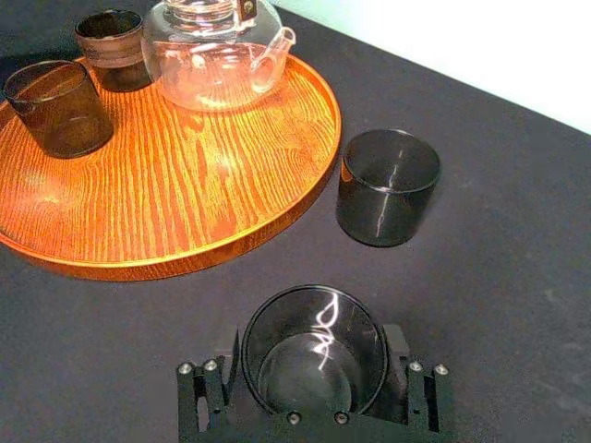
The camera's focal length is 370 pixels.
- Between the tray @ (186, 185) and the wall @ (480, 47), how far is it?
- 33.5 centimeters
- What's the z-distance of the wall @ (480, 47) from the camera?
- 38.1 centimeters
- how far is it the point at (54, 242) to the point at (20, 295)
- 4.2 centimeters
